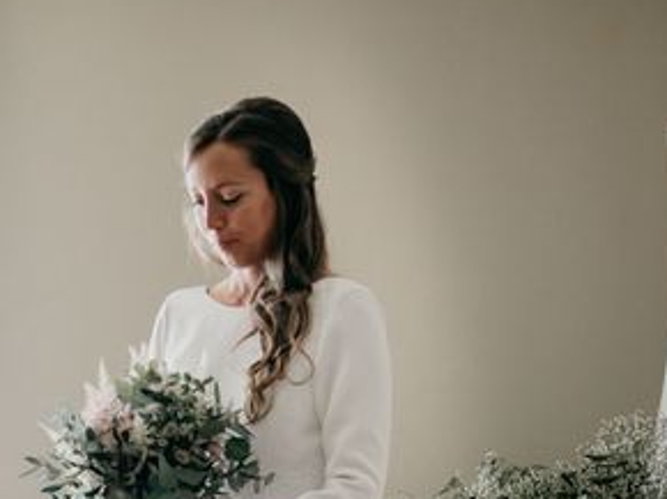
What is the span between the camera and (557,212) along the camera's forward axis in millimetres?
3351

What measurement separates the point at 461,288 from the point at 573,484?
2.54 ft

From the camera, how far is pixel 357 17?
10.6 feet

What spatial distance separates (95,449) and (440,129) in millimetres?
1694

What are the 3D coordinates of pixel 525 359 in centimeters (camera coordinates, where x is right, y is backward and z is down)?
(52, -339, 30)

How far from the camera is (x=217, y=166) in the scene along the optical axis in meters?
2.03

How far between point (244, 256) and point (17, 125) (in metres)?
1.30

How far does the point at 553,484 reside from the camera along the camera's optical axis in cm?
269

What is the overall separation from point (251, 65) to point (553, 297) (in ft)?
3.38

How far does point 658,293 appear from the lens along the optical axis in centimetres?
342

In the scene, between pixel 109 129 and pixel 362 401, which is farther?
pixel 109 129

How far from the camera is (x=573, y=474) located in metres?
2.72

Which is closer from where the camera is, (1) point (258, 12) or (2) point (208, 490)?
(2) point (208, 490)

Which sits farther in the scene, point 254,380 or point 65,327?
point 65,327

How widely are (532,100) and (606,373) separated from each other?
78cm

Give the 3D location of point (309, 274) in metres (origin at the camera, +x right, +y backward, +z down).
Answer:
(-0.04, -2.07, 0.04)

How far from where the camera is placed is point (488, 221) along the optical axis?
10.9 feet

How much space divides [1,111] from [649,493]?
1.82 metres

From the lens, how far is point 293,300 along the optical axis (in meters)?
2.03

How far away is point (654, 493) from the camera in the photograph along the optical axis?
2610 mm

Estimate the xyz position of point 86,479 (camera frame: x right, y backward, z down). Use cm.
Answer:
(-38, -187, 35)
